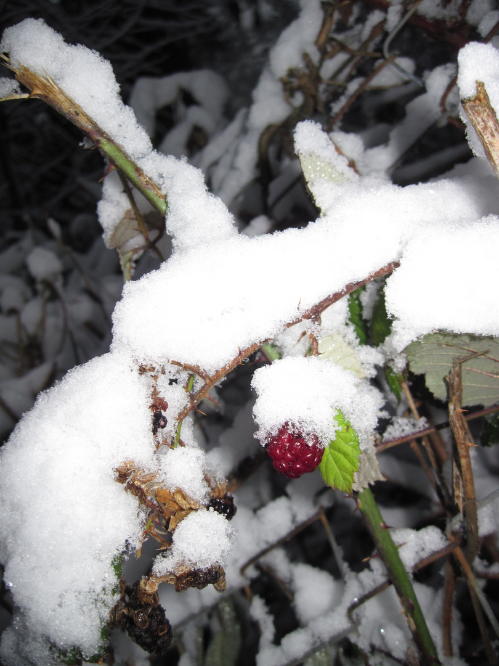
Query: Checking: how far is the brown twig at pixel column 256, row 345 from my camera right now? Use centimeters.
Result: That's 12.3 cm.
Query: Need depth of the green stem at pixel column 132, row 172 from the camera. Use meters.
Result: 0.142 m or so.
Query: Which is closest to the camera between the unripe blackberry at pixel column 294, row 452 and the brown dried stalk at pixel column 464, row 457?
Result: The unripe blackberry, I think.
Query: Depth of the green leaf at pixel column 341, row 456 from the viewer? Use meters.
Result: It's 0.129 m away.
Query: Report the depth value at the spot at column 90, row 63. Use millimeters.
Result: It's 139 mm away.
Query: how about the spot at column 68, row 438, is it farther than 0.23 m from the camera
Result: Nope
